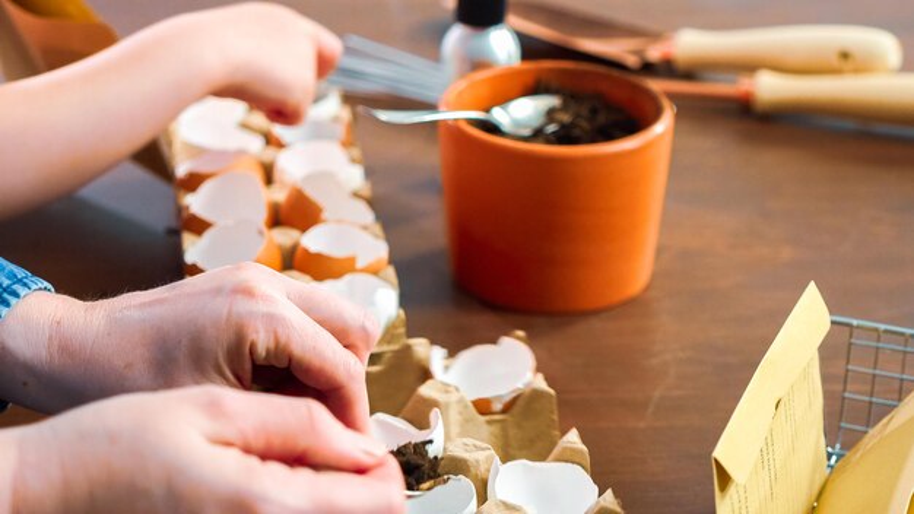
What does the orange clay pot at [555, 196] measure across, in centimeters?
12 cm
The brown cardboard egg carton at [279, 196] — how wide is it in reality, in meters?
0.12 m
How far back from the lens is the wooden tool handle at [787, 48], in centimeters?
103 cm
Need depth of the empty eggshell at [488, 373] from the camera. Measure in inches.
29 in
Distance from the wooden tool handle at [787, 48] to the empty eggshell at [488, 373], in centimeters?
39 cm
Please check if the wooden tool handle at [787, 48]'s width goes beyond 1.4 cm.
yes
